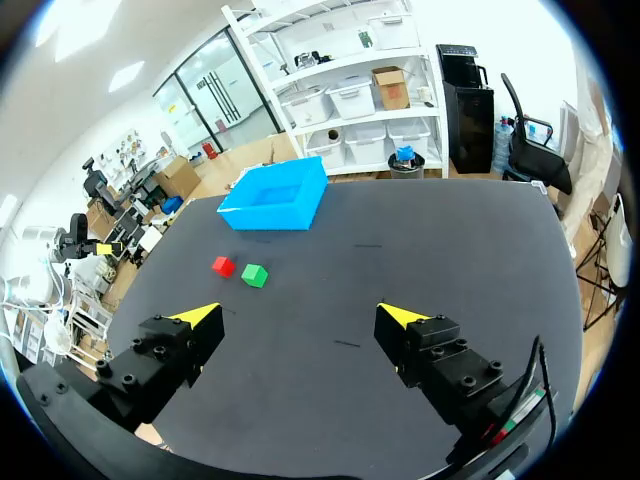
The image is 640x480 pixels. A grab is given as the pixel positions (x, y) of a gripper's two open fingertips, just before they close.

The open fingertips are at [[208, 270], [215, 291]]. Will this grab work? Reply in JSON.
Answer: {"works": false, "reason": "misses"}

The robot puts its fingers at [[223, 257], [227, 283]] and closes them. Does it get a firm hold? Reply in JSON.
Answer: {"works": true}

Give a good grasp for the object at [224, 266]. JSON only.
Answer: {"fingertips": [[217, 279], [234, 258]]}

